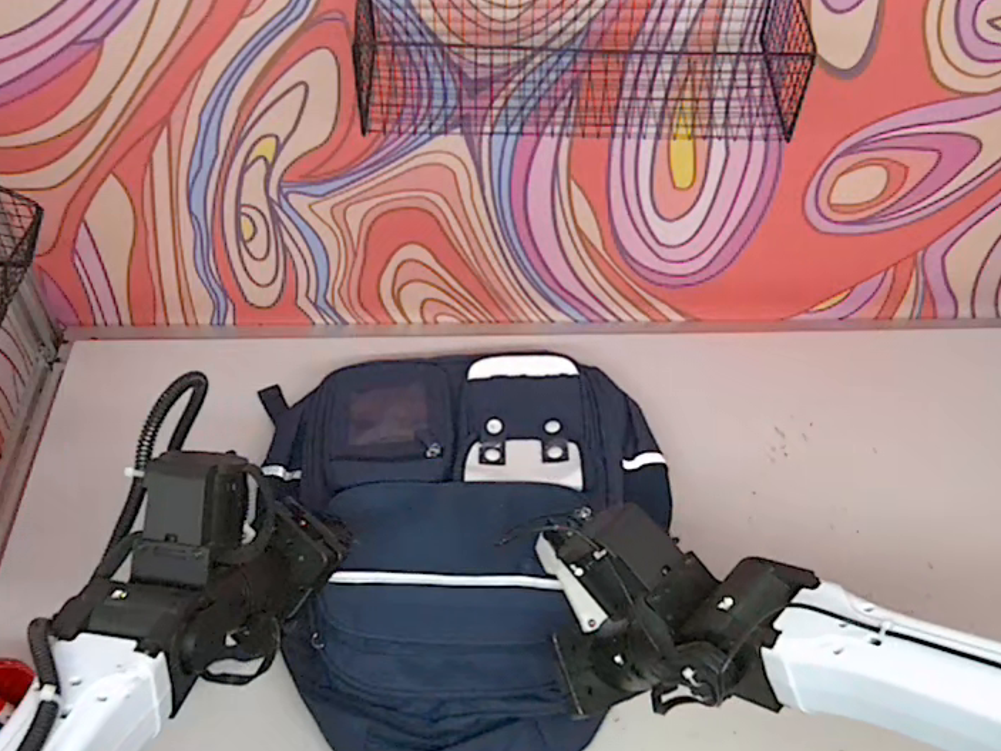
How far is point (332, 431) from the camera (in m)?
1.03
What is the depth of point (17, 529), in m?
1.06
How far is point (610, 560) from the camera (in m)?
0.66
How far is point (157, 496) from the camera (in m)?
0.64
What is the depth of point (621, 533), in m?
0.68
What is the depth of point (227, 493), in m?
0.67
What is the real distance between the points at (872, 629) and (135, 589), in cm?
41.5
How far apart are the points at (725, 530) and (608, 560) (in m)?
0.42
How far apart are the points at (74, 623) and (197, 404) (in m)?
0.20
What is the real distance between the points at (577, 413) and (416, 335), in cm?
33.1
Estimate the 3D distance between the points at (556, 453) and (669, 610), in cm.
35.1
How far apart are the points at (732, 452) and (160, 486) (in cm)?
66.5
